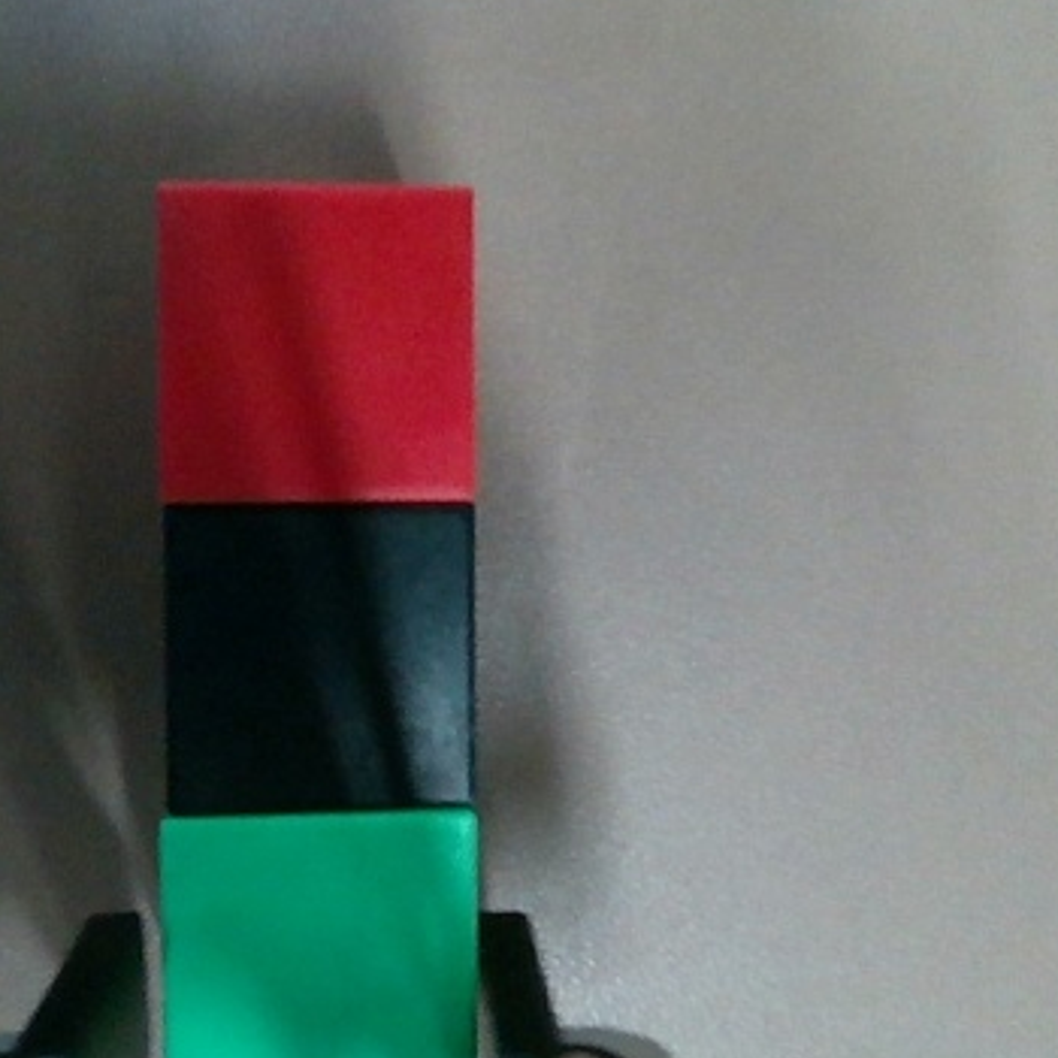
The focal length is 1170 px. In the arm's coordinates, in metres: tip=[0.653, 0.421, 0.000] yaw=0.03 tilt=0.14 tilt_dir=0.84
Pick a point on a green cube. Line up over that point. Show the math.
Green cube: at (321, 971)
Where the gripper would land: (308, 971)
Offset right in the image ≈ 0.000 m
Offset up in the image ≈ 0.014 m
Image right, in the arm's axes = (cos(yaw), sin(yaw)) = (cos(0.03), sin(0.03)) = (1.000, 0.030)
Image up, in the arm's axes = (-sin(yaw), cos(yaw)) = (-0.030, 1.000)
Move = offset right * image right + offset up * image up = 0.000 * (1.000, 0.030) + 0.014 * (-0.030, 1.000) = (0.000, 0.014) m
New position = tip + move = (0.653, 0.421) + (0.000, 0.014) = (0.653, 0.435) m
Length of the move = sqrt(0.000^2 + 0.014^2) = 0.014 m
Lined up to begin with (within 0.02 m)? 0.014 < 0.02, so yes
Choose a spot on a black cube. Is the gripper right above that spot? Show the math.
Black cube: at (321, 660)
Where the gripper would land: (308, 971)
Offset right in the image ≈ 0.000 m
Offset up in the image ≈ 0.048 m
Image right, in the arm's axes = (cos(yaw), sin(yaw)) = (cos(0.03), sin(0.03)) = (1.000, 0.030)
Image up, in the arm's axes = (-sin(yaw), cos(yaw)) = (-0.030, 1.000)
Move = offset right * image right + offset up * image up = 0.000 * (1.000, 0.030) + 0.048 * (-0.030, 1.000) = (-0.001, 0.048) m
New position = tip + move = (0.653, 0.421) + (-0.001, 0.048) = (0.652, 0.469) m
Length of the move = sqrt((-0.001)^2 + 0.048^2) = 0.048 m
Lined up (within 0.02 m)? 0.048 >= 0.02, so no
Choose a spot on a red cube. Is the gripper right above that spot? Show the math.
Red cube: at (321, 346)
Where the gripper would land: (308, 971)
Offset right in the image ≈ 0.001 m
Offset up in the image ≈ 0.082 m
Image right, in the arm's axes = (cos(yaw), sin(yaw)) = (cos(0.03), sin(0.03)) = (1.000, 0.030)
Image up, in the arm's axes = (-sin(yaw), cos(yaw)) = (-0.030, 1.000)
Move = offset right * image right + offset up * image up = 0.001 * (1.000, 0.030) + 0.082 * (-0.030, 1.000) = (-0.001, 0.082) m
New position = tip + move = (0.653, 0.421) + (-0.001, 0.082) = (0.652, 0.503) m
Length of the move = sqrt((-0.001)^2 + 0.082^2) = 0.082 m
Lined up (within 0.02 m)? 0.082 >= 0.02, so no
